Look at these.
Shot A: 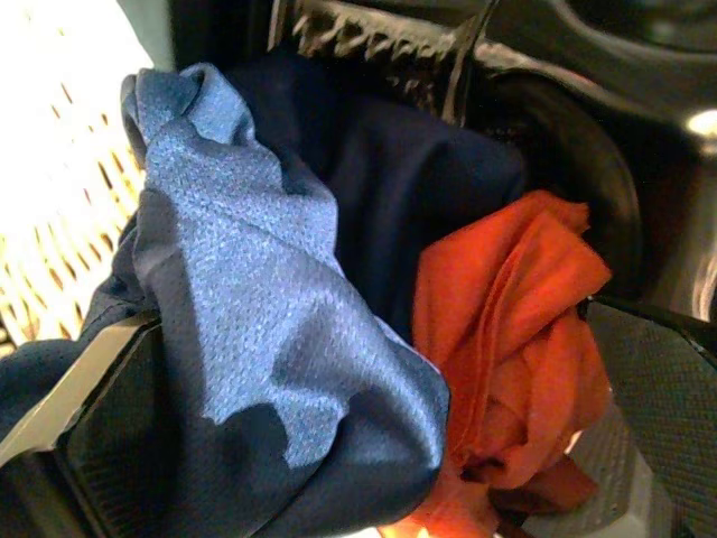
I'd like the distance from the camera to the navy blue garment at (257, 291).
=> 80 mm
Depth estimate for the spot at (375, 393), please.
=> 94 mm
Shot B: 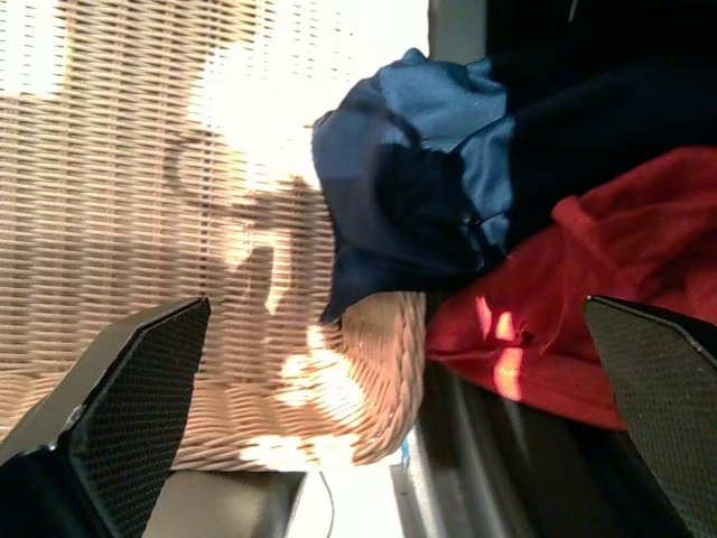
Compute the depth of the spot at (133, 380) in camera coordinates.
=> 74 mm
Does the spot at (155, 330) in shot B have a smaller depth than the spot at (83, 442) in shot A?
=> no
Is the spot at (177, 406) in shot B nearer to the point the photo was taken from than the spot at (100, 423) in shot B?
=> no
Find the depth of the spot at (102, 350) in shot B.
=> 76 mm
